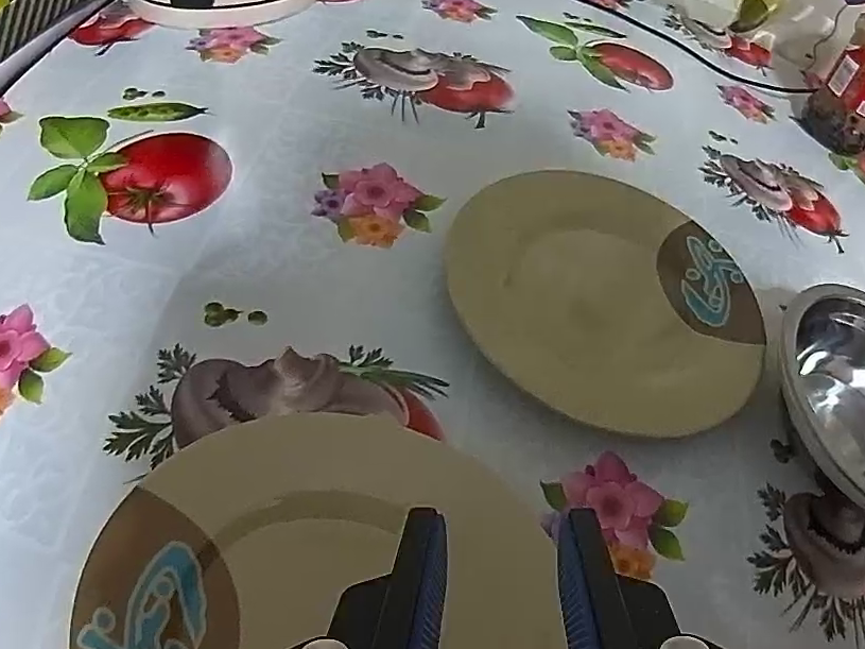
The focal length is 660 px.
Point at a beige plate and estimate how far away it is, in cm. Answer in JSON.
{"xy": [608, 305], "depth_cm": 28.8}
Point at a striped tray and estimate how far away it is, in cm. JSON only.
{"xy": [49, 2], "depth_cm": 31.8}
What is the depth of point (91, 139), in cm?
27.5
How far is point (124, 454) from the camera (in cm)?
19.8
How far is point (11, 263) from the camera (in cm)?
22.4
